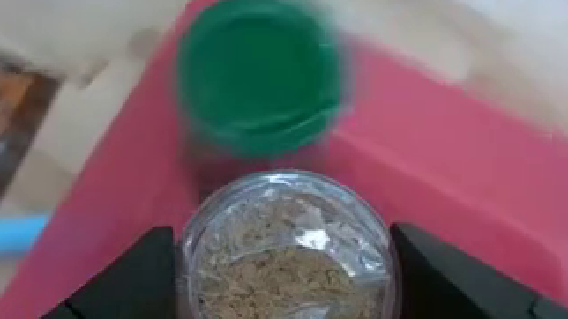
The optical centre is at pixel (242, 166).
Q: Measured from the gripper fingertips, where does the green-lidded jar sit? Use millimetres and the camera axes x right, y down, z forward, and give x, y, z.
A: (-5, -40, 33)
